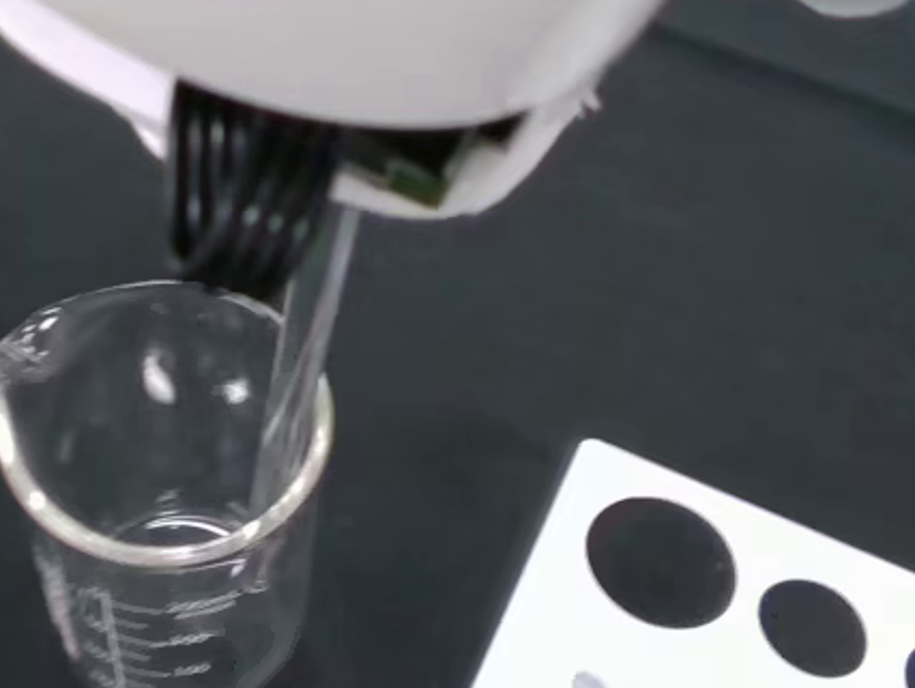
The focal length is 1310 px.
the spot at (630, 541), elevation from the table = 8.2 cm
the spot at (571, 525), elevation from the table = 8.5 cm
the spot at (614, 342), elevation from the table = 0.0 cm
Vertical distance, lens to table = 31.9 cm
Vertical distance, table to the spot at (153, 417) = 5.5 cm
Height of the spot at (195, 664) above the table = 4.1 cm
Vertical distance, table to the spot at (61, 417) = 7.2 cm
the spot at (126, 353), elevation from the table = 7.9 cm
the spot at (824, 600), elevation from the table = 8.2 cm
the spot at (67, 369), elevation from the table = 8.2 cm
